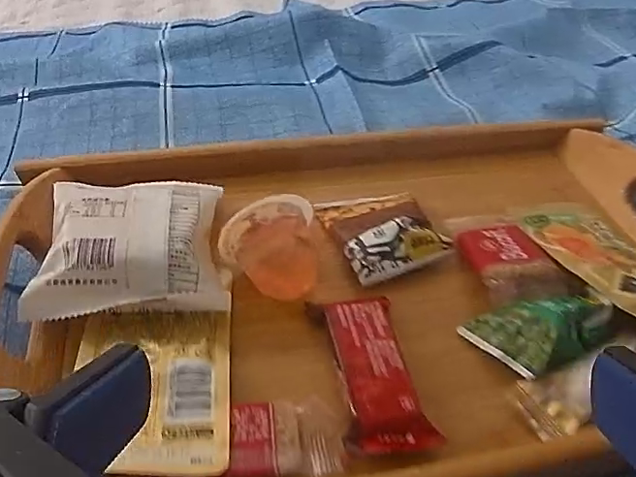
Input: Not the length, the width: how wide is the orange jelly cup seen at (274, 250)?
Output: 4.6 centimeters.
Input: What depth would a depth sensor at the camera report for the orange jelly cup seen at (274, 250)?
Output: 32.3 centimeters.
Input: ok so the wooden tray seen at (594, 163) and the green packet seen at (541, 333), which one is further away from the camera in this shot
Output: The wooden tray.
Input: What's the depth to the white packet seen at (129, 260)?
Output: 29.9 centimeters.
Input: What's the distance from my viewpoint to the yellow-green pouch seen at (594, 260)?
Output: 34.5 centimeters.
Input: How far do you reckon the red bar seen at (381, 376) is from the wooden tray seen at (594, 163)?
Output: 23.0 centimeters.
